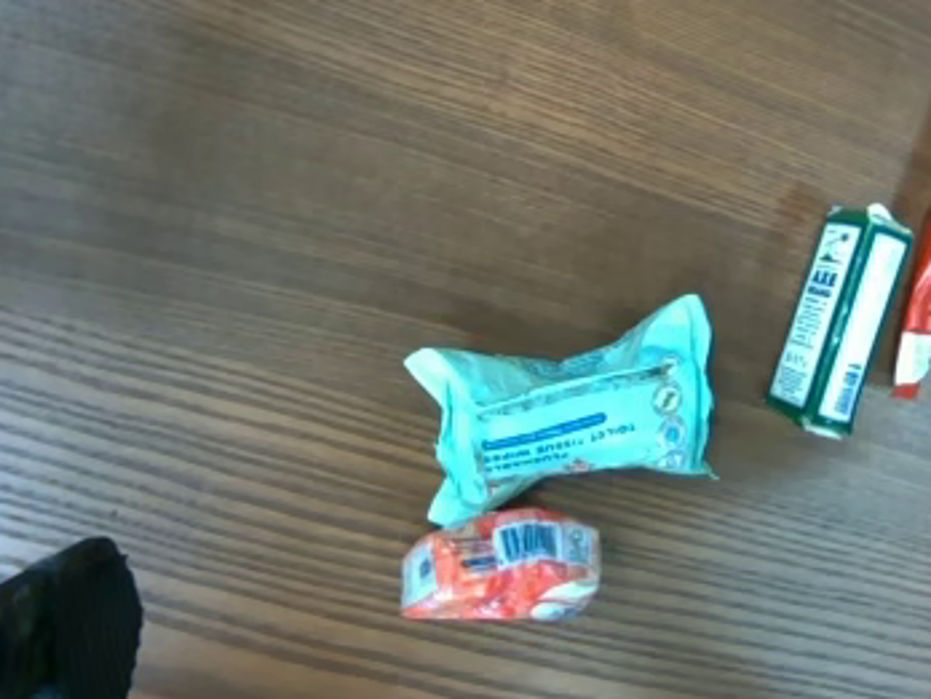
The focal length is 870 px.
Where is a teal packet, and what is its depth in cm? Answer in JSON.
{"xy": [603, 411], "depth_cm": 33.5}
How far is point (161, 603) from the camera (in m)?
0.341
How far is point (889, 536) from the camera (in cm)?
43.4
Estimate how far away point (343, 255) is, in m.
0.345
